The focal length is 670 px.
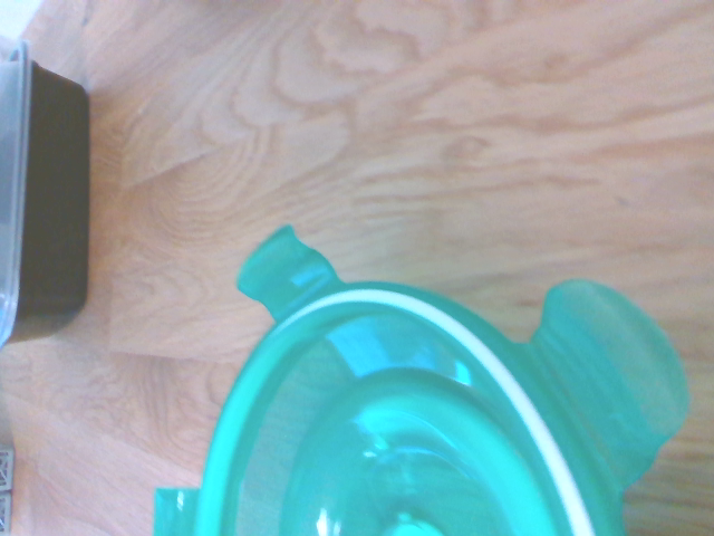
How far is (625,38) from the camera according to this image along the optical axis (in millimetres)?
151

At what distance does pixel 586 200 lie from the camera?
0.513ft

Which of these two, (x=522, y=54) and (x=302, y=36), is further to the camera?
(x=302, y=36)

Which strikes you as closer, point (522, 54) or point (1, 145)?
point (522, 54)

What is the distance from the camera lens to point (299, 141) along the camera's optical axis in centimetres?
25.5

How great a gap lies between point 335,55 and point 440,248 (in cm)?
8.9

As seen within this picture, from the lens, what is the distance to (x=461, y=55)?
7.49 inches

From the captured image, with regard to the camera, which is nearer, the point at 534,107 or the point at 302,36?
the point at 534,107

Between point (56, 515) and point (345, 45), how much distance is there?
1.338 ft

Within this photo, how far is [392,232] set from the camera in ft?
0.69

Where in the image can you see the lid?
(446, 424)

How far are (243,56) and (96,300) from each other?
0.22 m

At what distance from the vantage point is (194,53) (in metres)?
0.34

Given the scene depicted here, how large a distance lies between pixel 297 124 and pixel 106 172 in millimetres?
224

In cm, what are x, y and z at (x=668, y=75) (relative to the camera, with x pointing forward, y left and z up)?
(14.3, -6.5, 3.9)

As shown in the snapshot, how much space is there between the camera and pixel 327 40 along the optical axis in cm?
24.3

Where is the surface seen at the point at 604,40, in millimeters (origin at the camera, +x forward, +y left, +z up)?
(155, -56, 50)

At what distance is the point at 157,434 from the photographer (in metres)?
0.35
